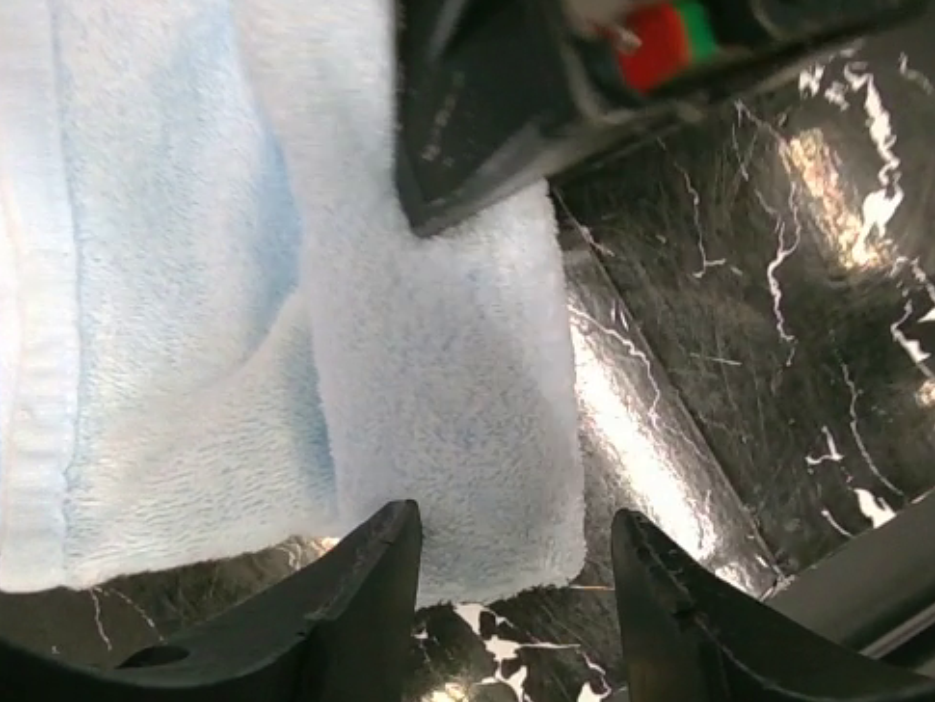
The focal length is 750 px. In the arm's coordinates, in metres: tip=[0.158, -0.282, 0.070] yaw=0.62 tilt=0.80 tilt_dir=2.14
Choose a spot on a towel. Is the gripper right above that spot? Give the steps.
Towel: pixel (207, 351)
Going straight down, the gripper lands at: (511, 515)
Error right in the image ≈ -0.076 m
Error up in the image ≈ 0.036 m
Image right, in the arm's axes = (cos(yaw), sin(yaw)) = (cos(0.62), sin(0.62)) = (0.814, 0.581)
Image up, in the arm's axes = (-sin(yaw), cos(yaw)) = (-0.581, 0.814)
Move = error right · image right + error up · image up = -0.076 · (0.814, 0.581) + 0.036 · (-0.581, 0.814) = (-0.083, -0.015) m
New position = tip + move = (0.158, -0.282) + (-0.083, -0.015) = (0.075, -0.297) m
Distance to move = √((-0.083)² + (-0.015)²) = 0.084 m
Lined up (within 0.02 m)? 0.084 ≥ 0.02, so no
